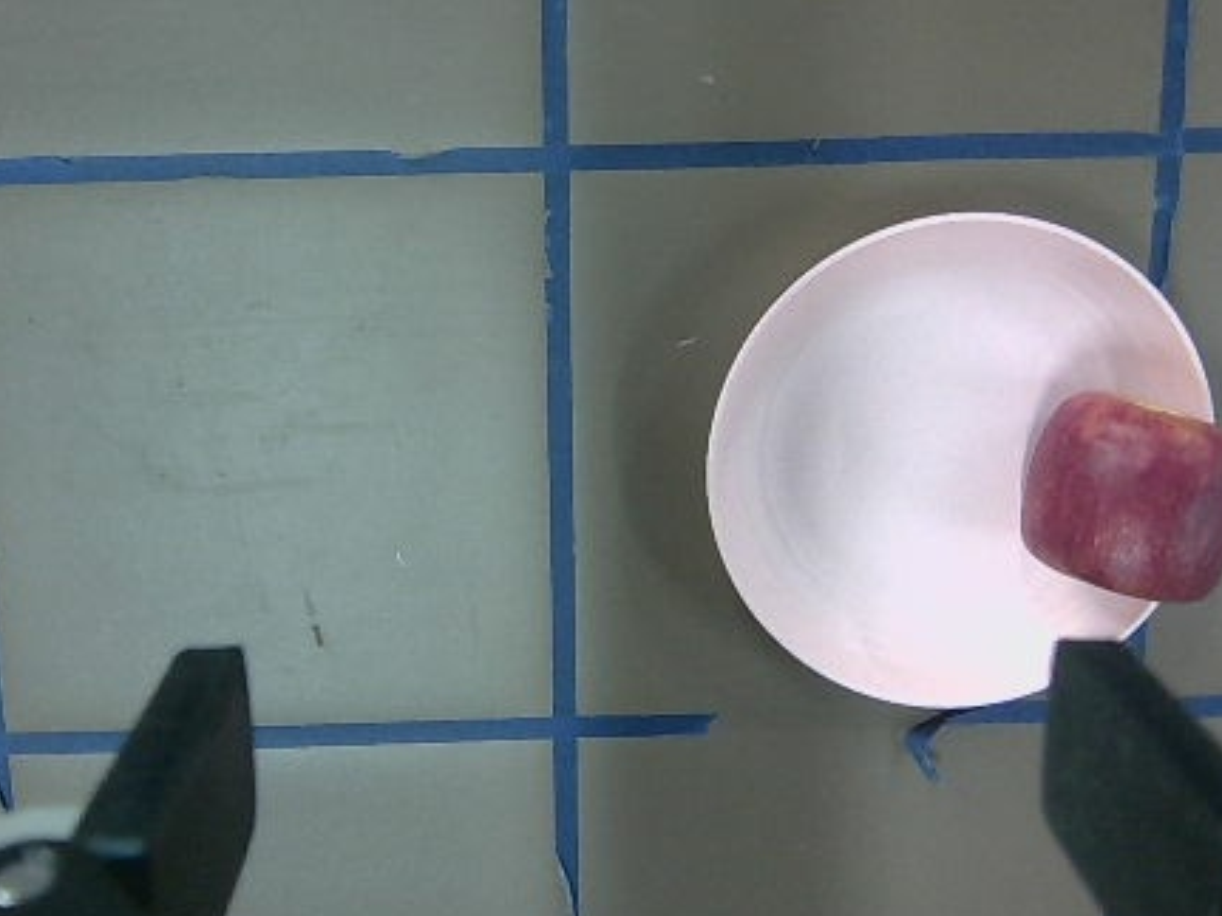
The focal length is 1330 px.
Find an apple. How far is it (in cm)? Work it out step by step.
Position in the image: (1135, 486)
Edges: (1106, 588), (1159, 409)
Apparent size = √((1159 − 1106)² + (588 − 409)²) = 187 px
Physical size ≈ 6.7 cm
Depth = focal length × physical size ÷ apparent size = 1330 × 6.7 ÷ 187 = 47.7 cm
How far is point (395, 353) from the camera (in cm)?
52.9
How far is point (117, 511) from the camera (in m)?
0.539
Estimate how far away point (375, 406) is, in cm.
53.3
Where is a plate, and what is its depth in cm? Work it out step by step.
Position in the image: (888, 395)
Edges: (876, 697), (1023, 220)
Apparent size = √((1023 − 876)² + (697 − 220)²) = 499 px
Physical size ≈ 19.7 cm
Depth = focal length × physical size ÷ apparent size = 1330 × 19.7 ÷ 499 = 52.5 cm
